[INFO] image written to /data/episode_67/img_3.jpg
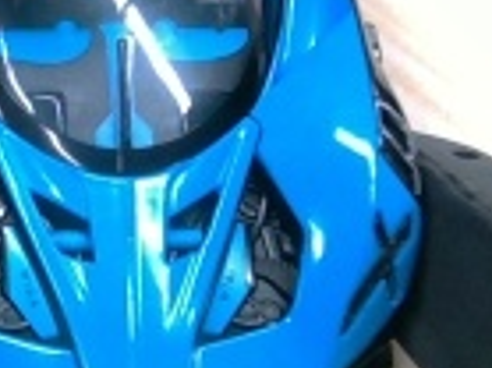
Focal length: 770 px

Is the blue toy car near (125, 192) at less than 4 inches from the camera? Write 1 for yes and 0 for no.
1

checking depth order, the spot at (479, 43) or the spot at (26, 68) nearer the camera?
spot at (26, 68)

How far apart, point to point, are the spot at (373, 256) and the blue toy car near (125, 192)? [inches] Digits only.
1

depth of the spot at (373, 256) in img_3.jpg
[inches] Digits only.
3

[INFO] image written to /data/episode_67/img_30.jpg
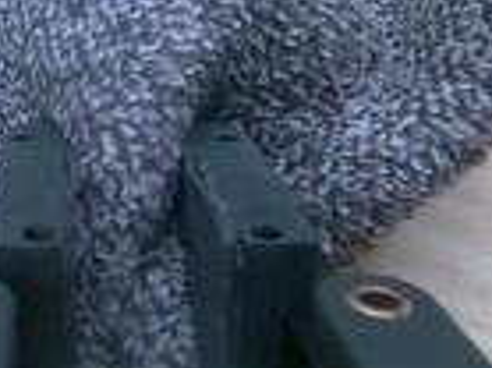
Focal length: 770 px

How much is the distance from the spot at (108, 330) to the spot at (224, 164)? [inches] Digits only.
1

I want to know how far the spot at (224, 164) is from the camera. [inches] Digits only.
4

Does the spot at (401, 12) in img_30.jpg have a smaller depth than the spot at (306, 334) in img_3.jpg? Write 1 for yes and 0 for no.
0

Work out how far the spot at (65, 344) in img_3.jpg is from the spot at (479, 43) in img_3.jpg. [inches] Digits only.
4

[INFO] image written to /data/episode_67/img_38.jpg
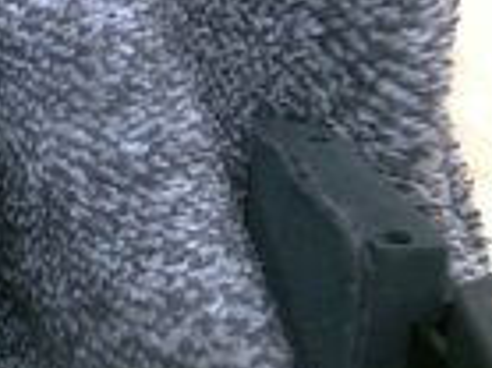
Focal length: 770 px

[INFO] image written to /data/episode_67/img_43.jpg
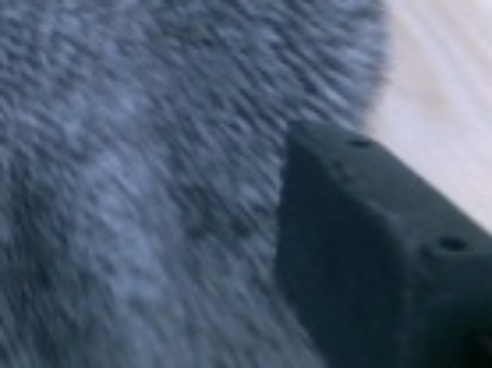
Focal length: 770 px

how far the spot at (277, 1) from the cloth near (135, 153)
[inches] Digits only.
2

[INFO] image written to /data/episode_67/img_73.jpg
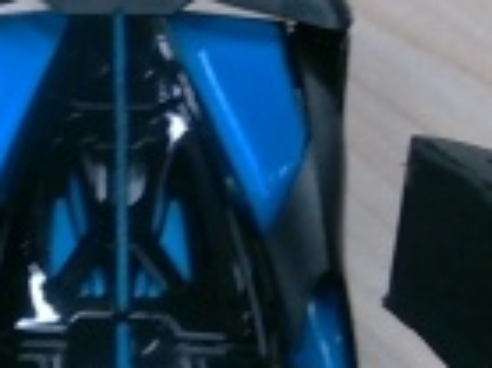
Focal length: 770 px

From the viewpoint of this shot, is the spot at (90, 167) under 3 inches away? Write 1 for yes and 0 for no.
0

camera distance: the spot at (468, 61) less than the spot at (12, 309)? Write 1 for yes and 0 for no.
0

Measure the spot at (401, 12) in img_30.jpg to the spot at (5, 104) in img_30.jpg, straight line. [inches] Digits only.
2

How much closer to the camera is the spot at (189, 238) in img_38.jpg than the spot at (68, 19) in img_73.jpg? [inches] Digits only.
1

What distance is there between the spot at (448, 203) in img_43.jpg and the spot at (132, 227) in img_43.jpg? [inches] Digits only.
2

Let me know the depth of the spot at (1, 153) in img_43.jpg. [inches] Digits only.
6

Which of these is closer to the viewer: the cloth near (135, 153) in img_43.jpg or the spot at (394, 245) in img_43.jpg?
spot at (394, 245) in img_43.jpg

